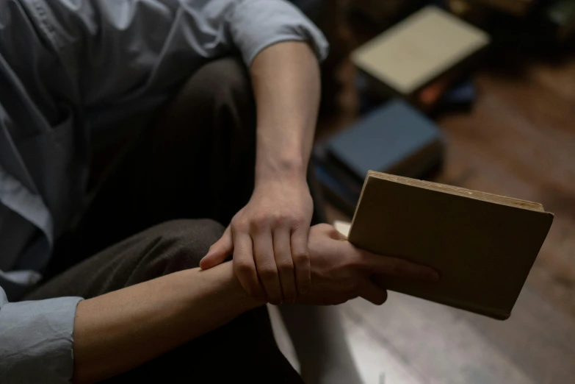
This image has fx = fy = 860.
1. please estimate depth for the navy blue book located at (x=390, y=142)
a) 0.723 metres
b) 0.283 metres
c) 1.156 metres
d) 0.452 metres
c
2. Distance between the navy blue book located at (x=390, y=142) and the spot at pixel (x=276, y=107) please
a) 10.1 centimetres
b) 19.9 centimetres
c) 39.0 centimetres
c
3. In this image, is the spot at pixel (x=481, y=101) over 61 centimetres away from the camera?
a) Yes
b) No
a
